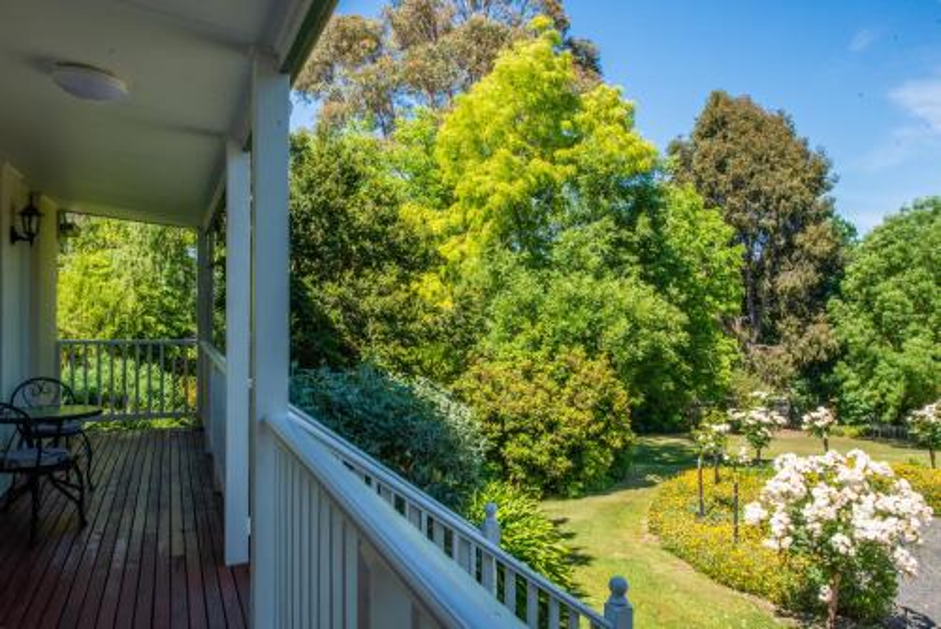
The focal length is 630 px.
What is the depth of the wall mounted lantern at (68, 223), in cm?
622.1
